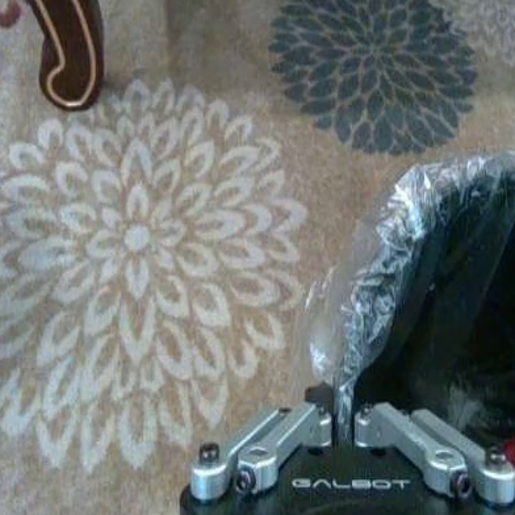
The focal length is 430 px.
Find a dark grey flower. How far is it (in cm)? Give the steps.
Pixel: (376, 62)
Endpoints: (283, 7), (458, 112)
Size in the image = sqrt((458 - 283)**2 + (112 - 7)**2) = 204 px
Physical size ~ 34.1 cm
Depth = focal length * physical size / size in the image = 430 * 34.1 / 204 = 71.9 cm
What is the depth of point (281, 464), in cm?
13.6
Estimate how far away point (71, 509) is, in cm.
42.3
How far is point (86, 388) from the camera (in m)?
0.47
